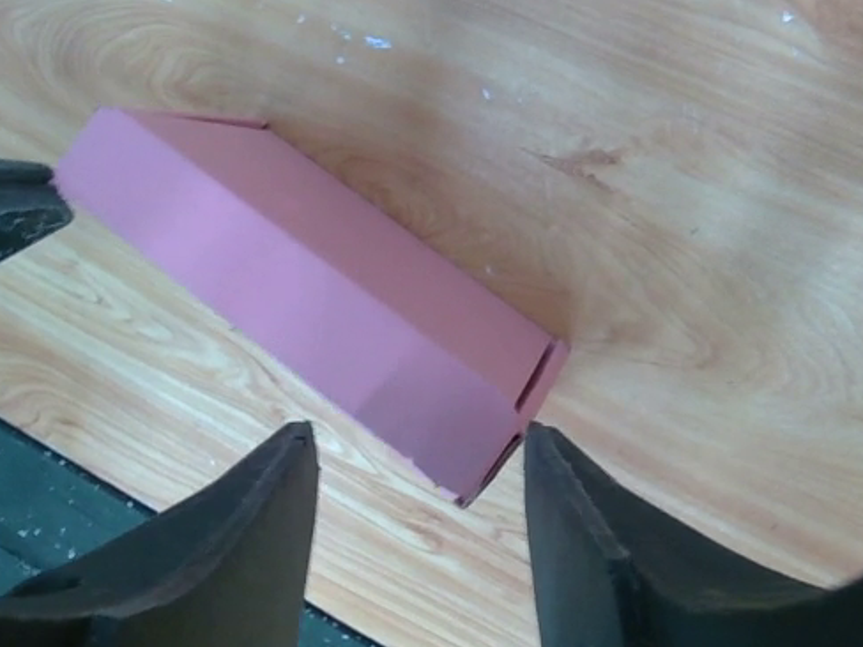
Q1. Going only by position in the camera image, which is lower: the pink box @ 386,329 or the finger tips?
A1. the finger tips

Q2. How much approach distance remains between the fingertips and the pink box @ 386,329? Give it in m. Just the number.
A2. 0.029

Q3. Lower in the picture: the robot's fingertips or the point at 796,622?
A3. the point at 796,622

